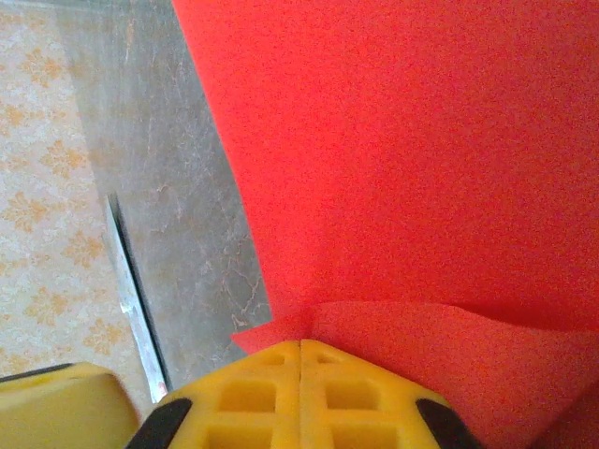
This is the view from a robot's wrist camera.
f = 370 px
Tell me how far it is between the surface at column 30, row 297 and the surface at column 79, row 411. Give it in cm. 54.3 cm.
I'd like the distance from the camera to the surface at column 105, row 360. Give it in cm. 53.1 cm.
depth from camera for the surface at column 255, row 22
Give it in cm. 9.1 cm.
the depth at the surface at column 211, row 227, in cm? 14.8 cm.
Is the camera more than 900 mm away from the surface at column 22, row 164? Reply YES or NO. NO.
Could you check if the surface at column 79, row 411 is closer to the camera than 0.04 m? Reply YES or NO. NO.
